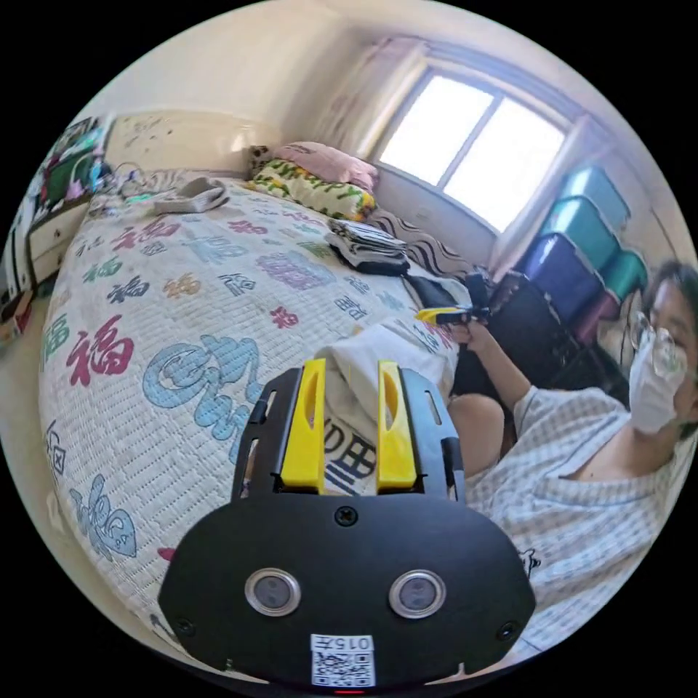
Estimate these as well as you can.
Input: I'm trying to figure out how much farther back point (525, 289) is than point (376, 238). Any idea? Give it in m. A rough figure will do. Format: JSON
Output: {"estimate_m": 0.18}
Input: Straight-line distance, point (368, 204) to point (525, 289)? Give it in m. A rough figure will do. Format: JSON
Output: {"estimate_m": 1.14}
Input: Could you check which is nearer to the camera, point (456, 213) or point (206, 353)? Format: JSON
Output: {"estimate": "point (206, 353)"}
Input: How far is point (275, 315) to point (456, 213)? Give it in m. A rough figure will do. Format: JSON
Output: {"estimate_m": 1.67}
Input: i need the depth for point (275, 315)
Give it in m. A rough figure will do. Format: JSON
Output: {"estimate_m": 0.32}
Input: Could you estimate how far point (368, 204) is from the camera? Give it in m. A rough figure will do. Format: JSON
Output: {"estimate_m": 1.21}
Input: Measure point (400, 195) to point (376, 238), straight line. Give it in m. A rough figure will do. Format: JSON
Output: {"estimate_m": 1.23}
Input: How much distance separates the camera from point (400, 195)? Give it in m. A rough figure will do. Format: JSON
Output: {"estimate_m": 1.33}
